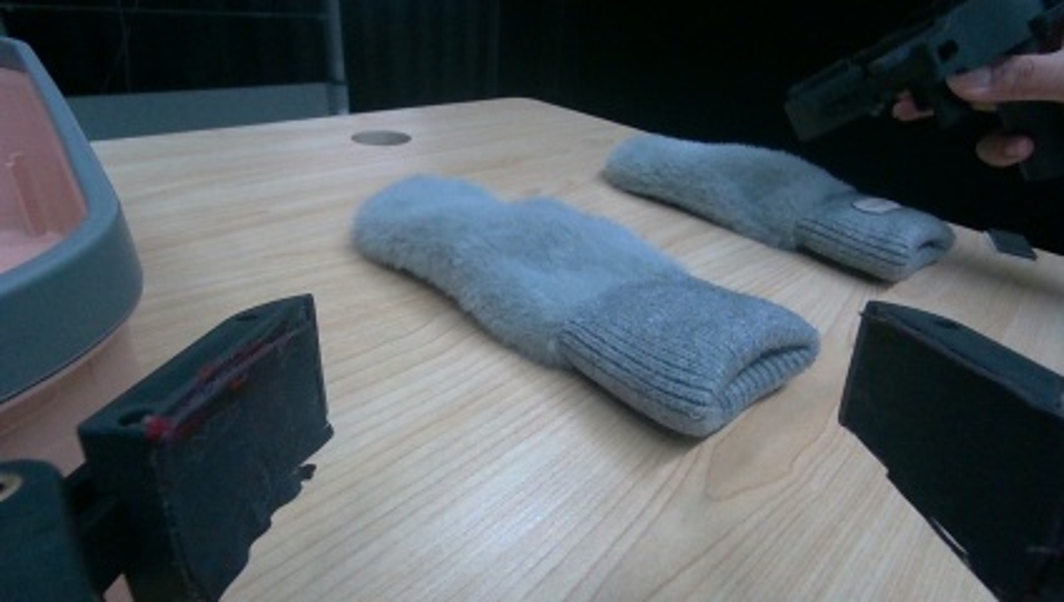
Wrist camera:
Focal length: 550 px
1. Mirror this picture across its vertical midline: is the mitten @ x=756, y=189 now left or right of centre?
left
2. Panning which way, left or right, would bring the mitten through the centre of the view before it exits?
right
